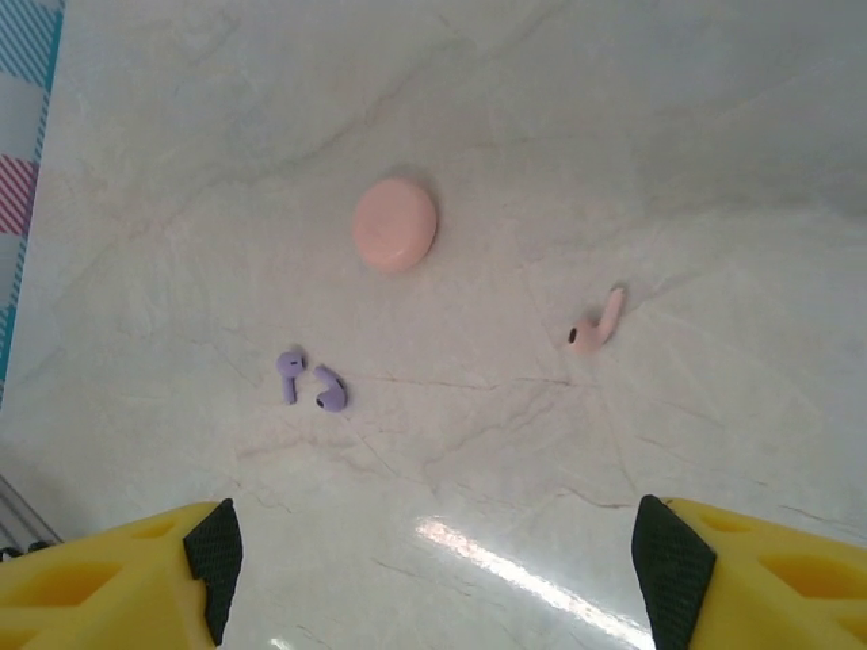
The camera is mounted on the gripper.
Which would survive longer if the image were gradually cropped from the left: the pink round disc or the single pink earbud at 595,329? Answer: the single pink earbud
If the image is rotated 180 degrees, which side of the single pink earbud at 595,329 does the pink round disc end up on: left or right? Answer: right
